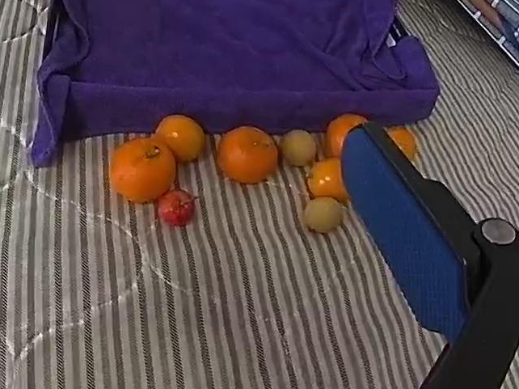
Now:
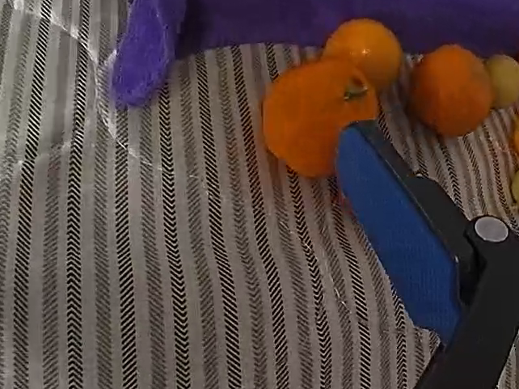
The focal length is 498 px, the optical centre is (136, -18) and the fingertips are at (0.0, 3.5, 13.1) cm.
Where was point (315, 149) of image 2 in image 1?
[134, 186]
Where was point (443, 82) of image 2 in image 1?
[232, 149]
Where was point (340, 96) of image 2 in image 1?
[141, 156]
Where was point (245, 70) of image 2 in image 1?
[108, 148]
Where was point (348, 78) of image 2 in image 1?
[151, 146]
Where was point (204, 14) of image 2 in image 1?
[82, 119]
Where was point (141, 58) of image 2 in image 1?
[42, 141]
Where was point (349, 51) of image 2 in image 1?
[165, 134]
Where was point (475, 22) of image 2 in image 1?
[294, 110]
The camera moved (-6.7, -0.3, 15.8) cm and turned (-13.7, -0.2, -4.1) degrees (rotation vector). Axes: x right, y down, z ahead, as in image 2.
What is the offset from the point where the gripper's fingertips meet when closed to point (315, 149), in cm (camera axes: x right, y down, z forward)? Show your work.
Same point in image 1: (134, 186)
Lens distortion: too large to triangulate
Depth by eye ≈ 14.9 cm
Right of the camera ≈ 5.9 cm
Down from the camera ≈ 5.5 cm
From the fingertips = (right, down, depth) − fingertips = (5.9, 5.5, 14.9) − (0.0, 3.5, 13.1) = (5.9, 2.0, 1.8) cm
If I closed now, would that point be between the fingertips? no
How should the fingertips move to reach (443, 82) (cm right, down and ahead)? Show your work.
Same point in image 1: (232, 149)
Lens distortion: too large to triangulate
Depth by eye ≈ 17.2 cm
Right of the camera ≈ 12.5 cm
Down from the camera ≈ 4.1 cm
From the fingertips = (right, down, depth) − fingertips = (12.5, 4.1, 17.2) − (0.0, 3.5, 13.1) = (12.5, 0.6, 4.1) cm
If I closed now, would that point be between the fingertips? no
